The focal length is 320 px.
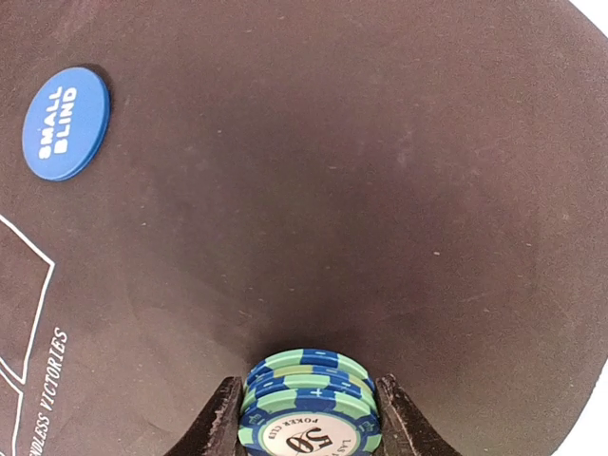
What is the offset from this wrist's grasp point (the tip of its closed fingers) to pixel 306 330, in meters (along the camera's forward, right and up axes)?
(0.011, -0.001, 0.018)

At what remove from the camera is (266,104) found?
104 mm

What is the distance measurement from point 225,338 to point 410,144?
0.092 meters

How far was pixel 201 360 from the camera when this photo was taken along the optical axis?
0.104 meters

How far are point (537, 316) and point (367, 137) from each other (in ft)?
0.329

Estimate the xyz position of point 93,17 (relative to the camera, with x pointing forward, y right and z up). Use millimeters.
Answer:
(102, -95, 93)

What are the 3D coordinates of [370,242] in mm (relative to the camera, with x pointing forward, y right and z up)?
(105, 21, -5)

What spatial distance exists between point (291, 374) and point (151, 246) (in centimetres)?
6.5

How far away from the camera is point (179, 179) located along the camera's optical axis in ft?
0.339

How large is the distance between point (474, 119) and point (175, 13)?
0.124 meters

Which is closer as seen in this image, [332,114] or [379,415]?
[379,415]

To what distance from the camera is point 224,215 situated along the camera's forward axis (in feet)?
0.340

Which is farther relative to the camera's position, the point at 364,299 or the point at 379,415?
the point at 364,299

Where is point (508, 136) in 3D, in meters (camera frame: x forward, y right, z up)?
(0.105, 0.079, 0.035)

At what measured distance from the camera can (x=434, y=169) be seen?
105 millimetres

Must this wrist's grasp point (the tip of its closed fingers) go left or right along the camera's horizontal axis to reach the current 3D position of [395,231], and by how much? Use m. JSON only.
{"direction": "right", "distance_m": 0.029}

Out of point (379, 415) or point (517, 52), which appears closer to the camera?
point (379, 415)

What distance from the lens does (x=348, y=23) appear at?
10.4 centimetres

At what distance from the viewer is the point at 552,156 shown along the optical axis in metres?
0.106

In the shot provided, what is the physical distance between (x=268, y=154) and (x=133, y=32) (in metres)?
0.080

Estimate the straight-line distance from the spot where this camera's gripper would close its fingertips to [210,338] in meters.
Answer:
0.038

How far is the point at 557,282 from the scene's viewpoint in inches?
4.18

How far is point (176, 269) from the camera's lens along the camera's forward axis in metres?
0.104

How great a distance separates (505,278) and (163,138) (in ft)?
0.445

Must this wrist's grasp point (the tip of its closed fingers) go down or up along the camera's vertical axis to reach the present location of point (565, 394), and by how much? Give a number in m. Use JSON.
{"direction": "down", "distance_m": 0.030}
